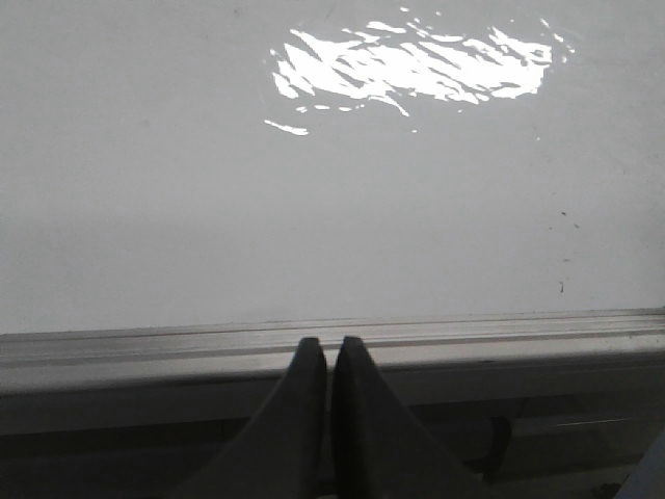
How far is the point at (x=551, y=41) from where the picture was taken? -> ~0.233 m
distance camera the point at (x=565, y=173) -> ~0.224 m
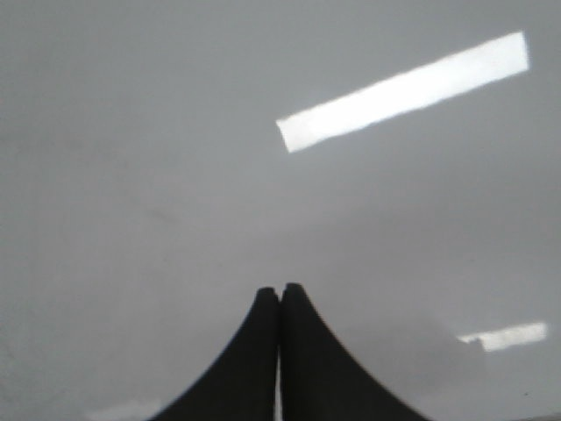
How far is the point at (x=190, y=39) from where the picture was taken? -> ~0.332 m
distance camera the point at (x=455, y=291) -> ~0.252 m
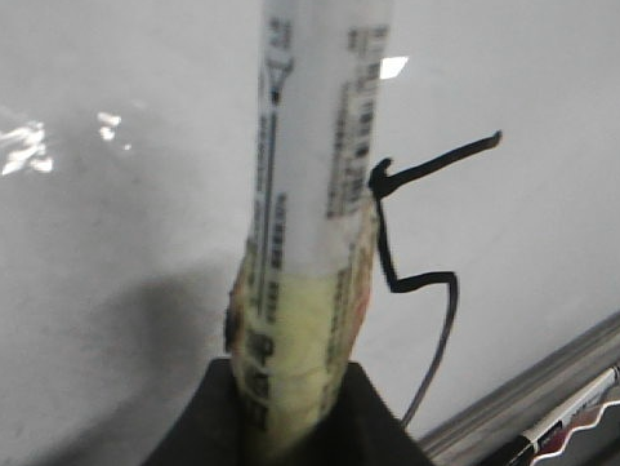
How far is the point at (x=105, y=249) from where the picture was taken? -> ~0.126 m
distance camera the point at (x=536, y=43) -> ~0.198 m
